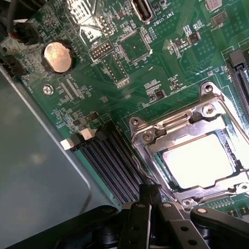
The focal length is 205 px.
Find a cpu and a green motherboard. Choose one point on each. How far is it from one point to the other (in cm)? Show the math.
Cpu: at (201, 162), depth ~ 15.0 cm
Green motherboard: at (124, 77), depth ~ 14.1 cm
Offset in the image plane ~ 8.2 cm
Depth offset = 15.0 - 14.1 = 0.9 cm
Distance = sqrt(offset in the image plane**2 + depth offset**2) = sqrt(8.2**2 + 0.9**2) = 8.2 cm
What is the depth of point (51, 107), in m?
0.162
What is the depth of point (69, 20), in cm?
13.1
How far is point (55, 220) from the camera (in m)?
0.138
